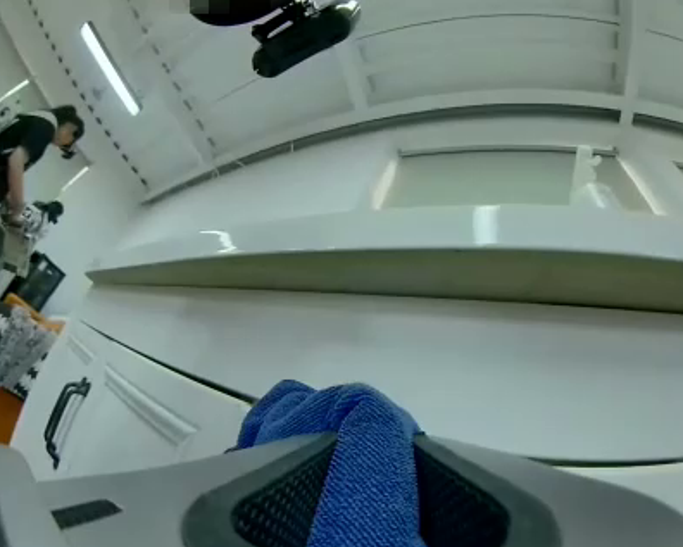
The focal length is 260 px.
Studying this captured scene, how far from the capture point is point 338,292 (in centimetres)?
19.9

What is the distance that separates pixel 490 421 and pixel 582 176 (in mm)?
345

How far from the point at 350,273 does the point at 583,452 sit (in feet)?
0.565

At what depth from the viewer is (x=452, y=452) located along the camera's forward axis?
0.240 feet

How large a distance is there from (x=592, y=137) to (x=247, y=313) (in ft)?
7.261

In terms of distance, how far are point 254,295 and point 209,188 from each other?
9.376 ft

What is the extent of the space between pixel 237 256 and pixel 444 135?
6.368 feet

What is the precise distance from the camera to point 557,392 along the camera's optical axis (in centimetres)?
9.6

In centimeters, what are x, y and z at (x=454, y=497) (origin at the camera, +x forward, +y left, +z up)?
(5.8, -3.3, -6.9)

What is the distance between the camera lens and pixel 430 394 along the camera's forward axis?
0.124 metres

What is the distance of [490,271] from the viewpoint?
13.5 centimetres

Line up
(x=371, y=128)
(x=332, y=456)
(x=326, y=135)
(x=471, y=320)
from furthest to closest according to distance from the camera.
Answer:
1. (x=326, y=135)
2. (x=371, y=128)
3. (x=471, y=320)
4. (x=332, y=456)

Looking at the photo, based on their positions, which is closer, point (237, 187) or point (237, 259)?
point (237, 259)

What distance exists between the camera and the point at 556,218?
0.405 feet

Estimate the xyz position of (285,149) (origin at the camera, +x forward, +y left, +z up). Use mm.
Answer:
(2443, 558, 1209)

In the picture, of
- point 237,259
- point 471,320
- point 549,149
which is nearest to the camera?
point 471,320

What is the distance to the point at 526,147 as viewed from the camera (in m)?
1.434

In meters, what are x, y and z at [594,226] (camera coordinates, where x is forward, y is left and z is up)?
(0.109, -0.143, 0.031)

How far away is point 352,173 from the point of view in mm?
1562

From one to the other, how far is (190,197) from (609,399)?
3318 mm

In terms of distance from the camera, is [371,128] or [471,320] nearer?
[471,320]

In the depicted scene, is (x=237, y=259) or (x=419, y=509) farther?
(x=237, y=259)

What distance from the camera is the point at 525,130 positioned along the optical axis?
4.564 feet
